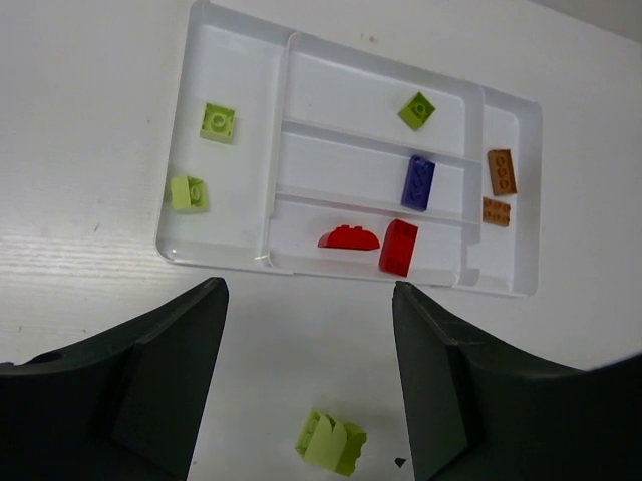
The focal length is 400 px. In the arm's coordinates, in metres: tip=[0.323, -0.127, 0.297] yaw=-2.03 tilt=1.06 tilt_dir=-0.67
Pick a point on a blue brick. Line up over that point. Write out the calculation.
Blue brick: pixel (415, 195)
Where the gripper would land: (219, 295)
Error right in the picture ≈ 0.231 m
Error up in the picture ≈ 0.126 m
Picture right, in the arm's axes = (cos(yaw), sin(yaw)) = (cos(-2.03), sin(-2.03)) = (-0.443, -0.896)
Picture up, in the arm's axes = (-sin(yaw), cos(yaw)) = (0.896, -0.443)
Move = error right · picture right + error up · picture up = 0.231 · (-0.443, -0.896) + 0.126 · (0.896, -0.443) = (0.011, -0.263) m
Target = tip + move = (0.323, -0.127) + (0.011, -0.263) = (0.334, -0.390) m
Length of the move = √(0.011² + (-0.263)²) = 0.263 m
Already lined up (within 0.02 m)? 0.263 ≥ 0.02, so no
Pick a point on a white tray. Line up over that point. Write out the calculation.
White tray: pixel (315, 160)
Where the gripper would land: (219, 295)
Error right in the picture ≈ 0.101 m
Error up in the picture ≈ 0.157 m
Picture right, in the arm's axes = (cos(yaw), sin(yaw)) = (cos(-2.03), sin(-2.03)) = (-0.443, -0.896)
Picture up, in the arm's axes = (-sin(yaw), cos(yaw)) = (0.896, -0.443)
Move = error right · picture right + error up · picture up = 0.101 · (-0.443, -0.896) + 0.157 · (0.896, -0.443) = (0.096, -0.160) m
Target = tip + move = (0.323, -0.127) + (0.096, -0.160) = (0.419, -0.287) m
Length of the move = √(0.096² + (-0.160)²) = 0.187 m
Already lined up (within 0.02 m)? 0.187 ≥ 0.02, so no
